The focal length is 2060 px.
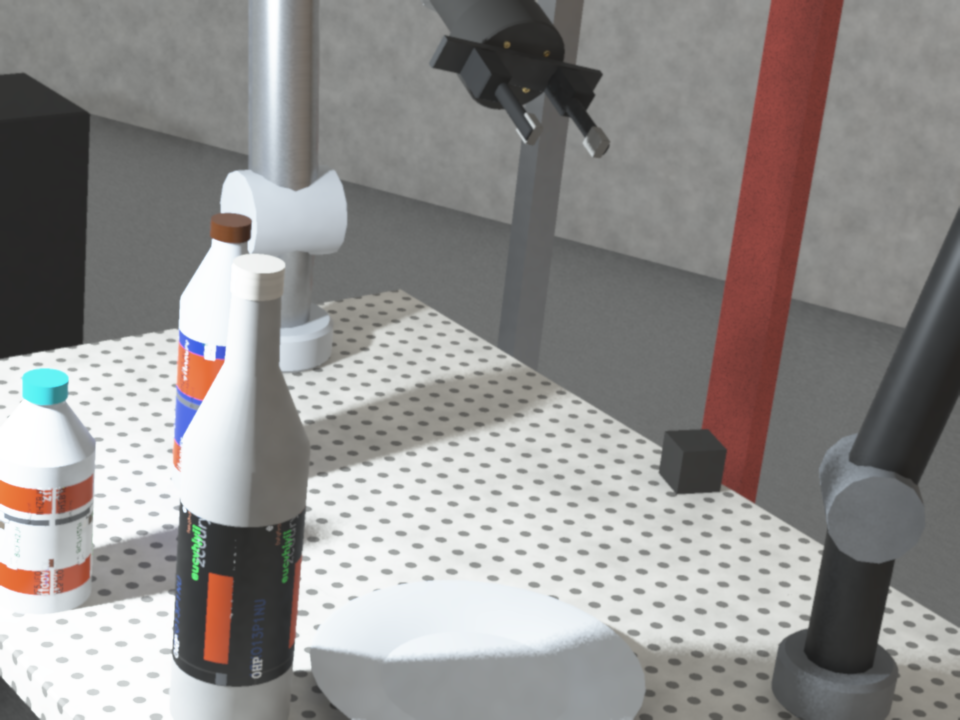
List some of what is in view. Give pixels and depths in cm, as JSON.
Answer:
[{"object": "cube", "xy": [692, 461], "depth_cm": 163.8}, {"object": "bottle", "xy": [46, 500], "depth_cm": 134.6}]

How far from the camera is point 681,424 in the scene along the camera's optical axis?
13.182ft

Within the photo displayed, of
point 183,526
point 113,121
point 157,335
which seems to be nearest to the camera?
point 183,526

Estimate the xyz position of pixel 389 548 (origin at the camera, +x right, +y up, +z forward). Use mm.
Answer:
(-67, -139, 1515)

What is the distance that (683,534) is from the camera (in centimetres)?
158.5

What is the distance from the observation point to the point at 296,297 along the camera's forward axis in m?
1.778

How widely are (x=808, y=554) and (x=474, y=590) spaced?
0.289 metres

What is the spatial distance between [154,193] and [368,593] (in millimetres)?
3621

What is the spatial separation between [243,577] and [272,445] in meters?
0.085

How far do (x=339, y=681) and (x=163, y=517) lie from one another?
0.871 ft

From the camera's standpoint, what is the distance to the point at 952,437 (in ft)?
13.441

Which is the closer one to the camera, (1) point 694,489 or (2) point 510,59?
(2) point 510,59

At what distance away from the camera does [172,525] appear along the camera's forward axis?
1.513 m

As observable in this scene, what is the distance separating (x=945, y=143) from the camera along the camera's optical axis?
4.452 meters

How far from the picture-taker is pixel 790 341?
447.9cm

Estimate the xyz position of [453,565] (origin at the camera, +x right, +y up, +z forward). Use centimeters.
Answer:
(-1.9, -15.0, 150.2)

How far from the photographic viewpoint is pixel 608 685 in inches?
53.18

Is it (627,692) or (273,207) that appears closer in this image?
(627,692)
